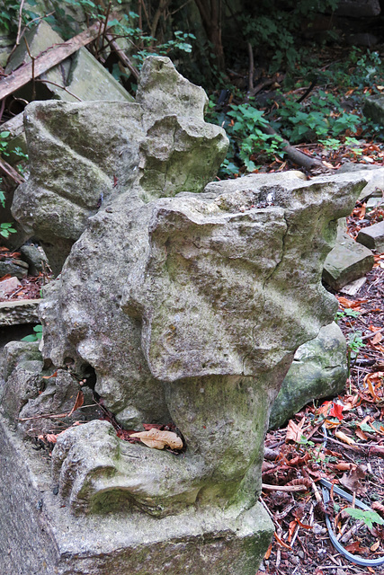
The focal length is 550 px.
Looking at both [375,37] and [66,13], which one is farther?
[375,37]

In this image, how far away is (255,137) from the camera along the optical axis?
5543mm

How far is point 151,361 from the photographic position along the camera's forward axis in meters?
1.55

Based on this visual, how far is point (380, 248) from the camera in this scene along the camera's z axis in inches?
165

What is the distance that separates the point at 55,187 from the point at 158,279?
3.24 feet

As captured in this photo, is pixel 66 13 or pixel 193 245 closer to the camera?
pixel 193 245

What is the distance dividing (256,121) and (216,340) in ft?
15.4

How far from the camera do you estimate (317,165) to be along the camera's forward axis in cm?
562

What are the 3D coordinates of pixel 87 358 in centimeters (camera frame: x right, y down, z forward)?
(-36, 25, 189)

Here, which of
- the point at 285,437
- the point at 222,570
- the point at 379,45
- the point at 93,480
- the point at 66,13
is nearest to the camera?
the point at 93,480

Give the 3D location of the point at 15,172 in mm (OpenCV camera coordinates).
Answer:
(-1419, -930, 4398)

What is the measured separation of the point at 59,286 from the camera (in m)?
2.15

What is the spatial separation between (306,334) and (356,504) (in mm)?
1024

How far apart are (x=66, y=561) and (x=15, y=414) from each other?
0.69 metres

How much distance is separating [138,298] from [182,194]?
59 cm

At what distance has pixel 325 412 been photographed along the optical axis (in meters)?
2.85

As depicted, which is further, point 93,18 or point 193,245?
point 93,18

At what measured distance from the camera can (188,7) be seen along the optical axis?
7.29m

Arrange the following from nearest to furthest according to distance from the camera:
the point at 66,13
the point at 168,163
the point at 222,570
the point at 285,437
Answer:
1. the point at 222,570
2. the point at 168,163
3. the point at 285,437
4. the point at 66,13

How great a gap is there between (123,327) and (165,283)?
15.6 inches

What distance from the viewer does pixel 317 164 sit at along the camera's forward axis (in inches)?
221

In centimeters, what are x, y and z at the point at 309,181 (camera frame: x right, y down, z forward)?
(35, -32, 164)

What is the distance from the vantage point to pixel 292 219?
1.61m
